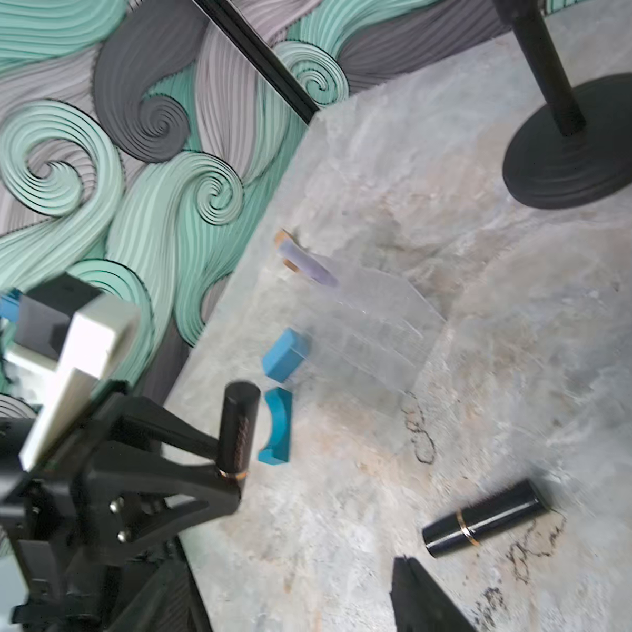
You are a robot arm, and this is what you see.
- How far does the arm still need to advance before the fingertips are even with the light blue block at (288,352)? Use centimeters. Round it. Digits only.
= 28
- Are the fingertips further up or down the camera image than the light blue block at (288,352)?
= down
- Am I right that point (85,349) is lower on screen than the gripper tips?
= no
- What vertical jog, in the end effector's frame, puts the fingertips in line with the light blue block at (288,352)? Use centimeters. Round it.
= down by 13
